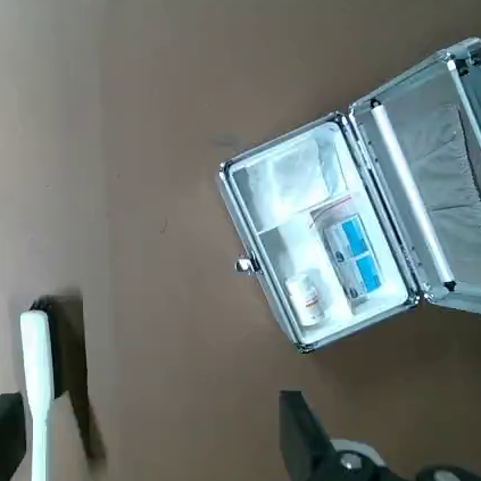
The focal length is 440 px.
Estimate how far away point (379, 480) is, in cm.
9.1
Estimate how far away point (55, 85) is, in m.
0.627
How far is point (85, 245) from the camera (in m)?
0.641
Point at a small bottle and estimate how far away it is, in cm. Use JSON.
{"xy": [304, 291], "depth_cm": 53.2}
